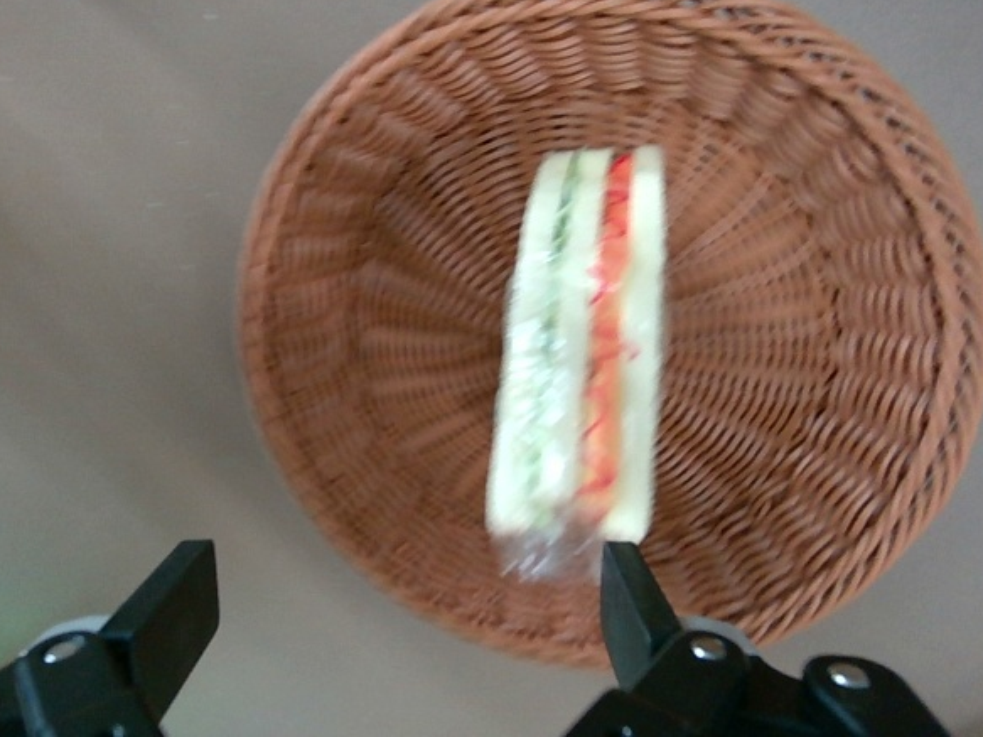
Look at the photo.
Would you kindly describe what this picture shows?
A wrapped sandwich with green and red fillings lies in a round brown woven basket on a plain greyish surface, with two black gripper fingers at the bottom of the view.
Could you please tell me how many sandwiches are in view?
One sandwich
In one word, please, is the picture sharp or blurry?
Blurry
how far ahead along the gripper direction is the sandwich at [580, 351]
5.9 cm
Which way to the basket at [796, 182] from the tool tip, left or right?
right
